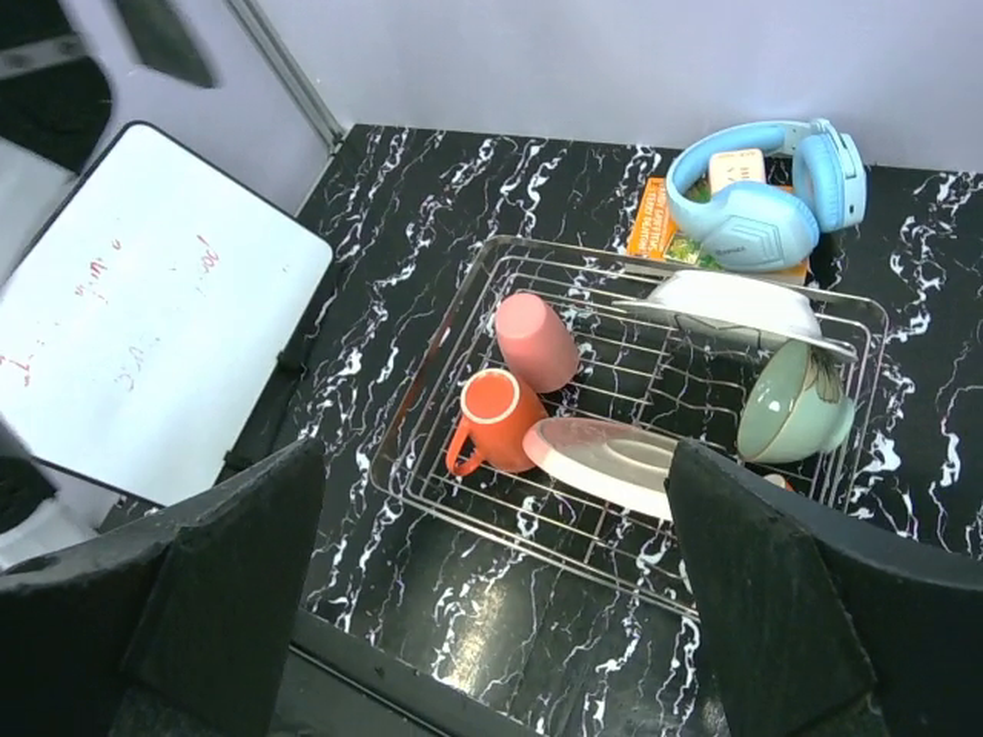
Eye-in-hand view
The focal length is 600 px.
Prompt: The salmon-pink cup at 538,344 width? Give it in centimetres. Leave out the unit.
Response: 6.8

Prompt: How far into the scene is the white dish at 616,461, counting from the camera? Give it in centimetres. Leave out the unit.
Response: 46.2

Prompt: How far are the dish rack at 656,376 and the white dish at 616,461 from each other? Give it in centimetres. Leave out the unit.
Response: 22.4

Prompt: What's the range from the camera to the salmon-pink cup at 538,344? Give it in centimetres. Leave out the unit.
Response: 58.9

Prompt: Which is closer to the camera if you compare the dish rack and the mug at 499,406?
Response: mug

